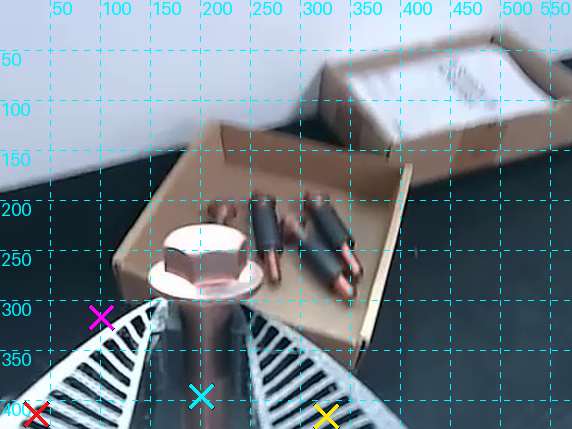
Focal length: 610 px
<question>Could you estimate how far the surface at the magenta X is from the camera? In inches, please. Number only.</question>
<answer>16.6</answer>
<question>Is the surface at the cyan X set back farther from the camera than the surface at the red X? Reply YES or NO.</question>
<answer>YES</answer>
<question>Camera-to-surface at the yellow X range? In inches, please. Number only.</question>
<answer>3.7</answer>
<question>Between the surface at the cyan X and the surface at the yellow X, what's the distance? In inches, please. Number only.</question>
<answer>1.8</answer>
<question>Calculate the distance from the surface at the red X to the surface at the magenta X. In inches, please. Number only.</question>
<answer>13.5</answer>
